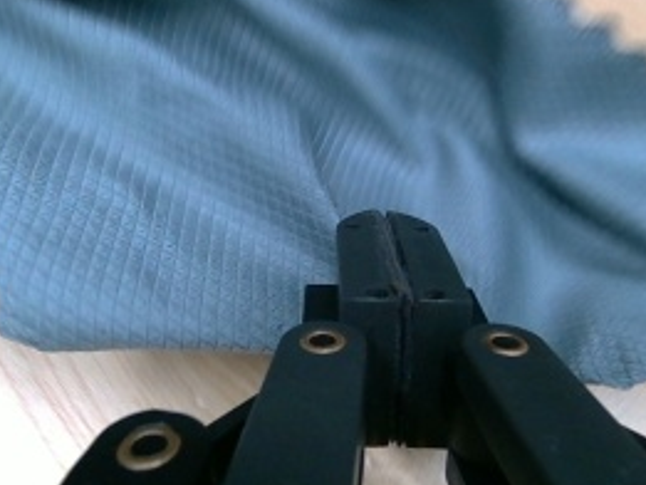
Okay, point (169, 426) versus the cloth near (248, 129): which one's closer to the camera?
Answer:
Point (169, 426) is nearer.
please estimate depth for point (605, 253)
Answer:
Roughly 125 mm.
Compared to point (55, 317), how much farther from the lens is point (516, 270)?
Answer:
By about 32 mm.
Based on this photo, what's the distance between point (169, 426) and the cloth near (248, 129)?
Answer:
Best guess: 76 mm.
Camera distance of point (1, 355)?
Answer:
Close to 126 mm.
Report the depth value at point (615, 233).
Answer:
Looks like 126 mm.
